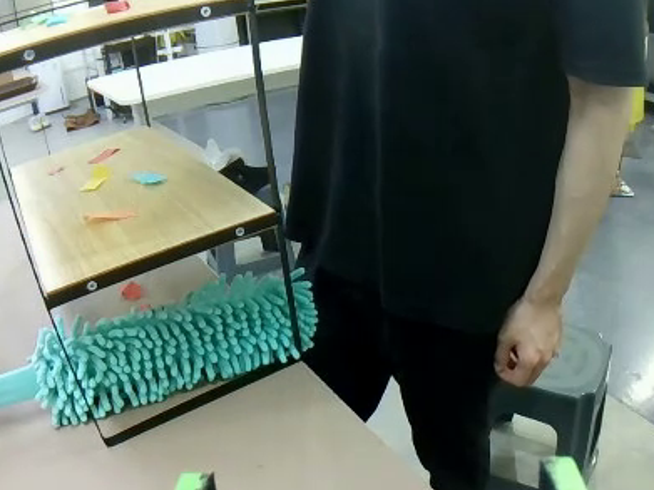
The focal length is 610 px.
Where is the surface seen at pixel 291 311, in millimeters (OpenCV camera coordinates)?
(-35, 67, 601)

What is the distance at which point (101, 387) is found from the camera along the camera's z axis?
1.741 feet

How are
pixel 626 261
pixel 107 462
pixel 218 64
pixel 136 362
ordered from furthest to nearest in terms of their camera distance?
pixel 626 261 > pixel 218 64 > pixel 136 362 > pixel 107 462

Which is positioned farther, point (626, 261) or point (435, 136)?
point (626, 261)

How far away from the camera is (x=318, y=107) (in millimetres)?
726

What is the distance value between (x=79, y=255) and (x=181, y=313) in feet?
0.452

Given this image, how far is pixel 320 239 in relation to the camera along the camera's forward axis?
766 mm

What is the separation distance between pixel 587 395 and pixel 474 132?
778 millimetres

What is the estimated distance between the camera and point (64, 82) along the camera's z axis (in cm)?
579.1

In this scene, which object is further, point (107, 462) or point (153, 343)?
point (153, 343)

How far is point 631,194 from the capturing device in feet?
9.575

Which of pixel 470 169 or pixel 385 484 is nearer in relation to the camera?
pixel 385 484

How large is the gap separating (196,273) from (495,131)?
0.414m

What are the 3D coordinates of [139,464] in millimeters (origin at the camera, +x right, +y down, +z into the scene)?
(-164, 185, 478)

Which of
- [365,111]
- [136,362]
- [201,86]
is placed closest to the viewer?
[136,362]

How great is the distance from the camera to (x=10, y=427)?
0.524 meters

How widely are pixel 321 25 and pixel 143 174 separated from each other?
266mm

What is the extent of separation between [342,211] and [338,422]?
0.284 meters

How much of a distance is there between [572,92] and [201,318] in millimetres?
419

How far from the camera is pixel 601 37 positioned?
18.45 inches

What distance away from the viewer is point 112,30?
0.382 m

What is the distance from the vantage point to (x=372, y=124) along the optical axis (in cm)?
64.4

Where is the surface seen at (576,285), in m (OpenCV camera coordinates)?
(0.967, 0.143, 2.202)
